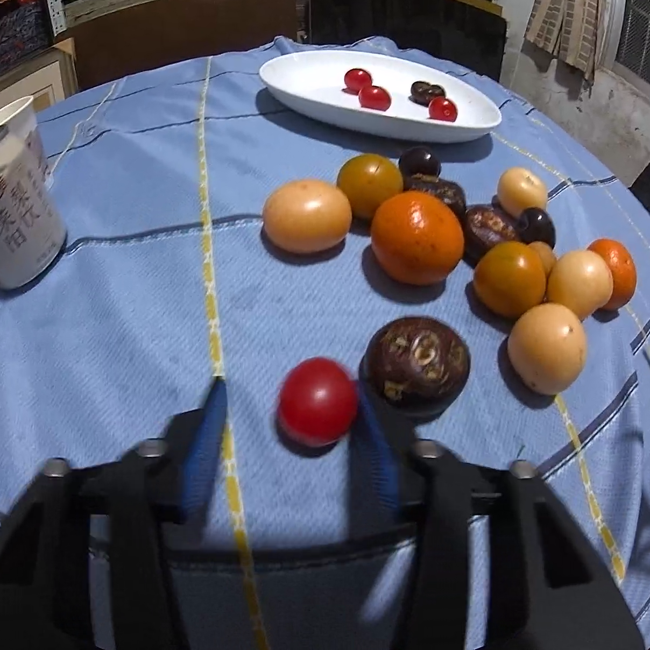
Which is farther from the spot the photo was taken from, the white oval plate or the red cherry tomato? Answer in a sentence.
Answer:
The farther one is the white oval plate.
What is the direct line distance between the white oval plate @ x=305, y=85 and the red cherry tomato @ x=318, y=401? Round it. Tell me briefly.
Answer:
About 0.34 m, straight-line.
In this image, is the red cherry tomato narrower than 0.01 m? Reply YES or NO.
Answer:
NO
